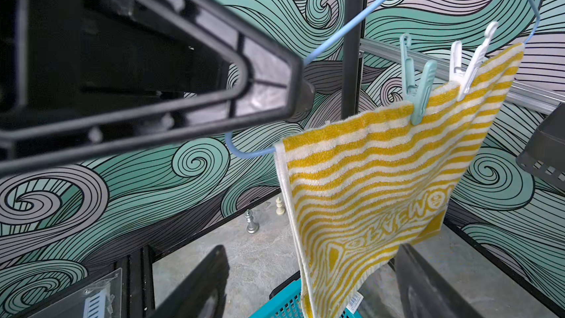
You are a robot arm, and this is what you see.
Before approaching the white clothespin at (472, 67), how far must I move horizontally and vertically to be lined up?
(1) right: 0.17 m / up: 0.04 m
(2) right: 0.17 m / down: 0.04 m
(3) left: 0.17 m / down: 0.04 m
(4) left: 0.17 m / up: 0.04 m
1
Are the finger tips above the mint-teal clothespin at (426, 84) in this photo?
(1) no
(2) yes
1
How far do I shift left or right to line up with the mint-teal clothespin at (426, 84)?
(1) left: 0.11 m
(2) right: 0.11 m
2
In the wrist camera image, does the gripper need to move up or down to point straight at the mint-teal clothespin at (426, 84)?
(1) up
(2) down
1
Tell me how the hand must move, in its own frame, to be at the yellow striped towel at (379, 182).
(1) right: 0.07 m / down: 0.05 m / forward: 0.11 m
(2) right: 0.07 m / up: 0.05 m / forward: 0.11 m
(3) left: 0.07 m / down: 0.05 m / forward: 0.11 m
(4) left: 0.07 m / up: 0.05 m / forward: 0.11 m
1
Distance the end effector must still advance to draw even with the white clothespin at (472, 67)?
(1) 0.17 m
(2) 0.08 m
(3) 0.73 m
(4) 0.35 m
1
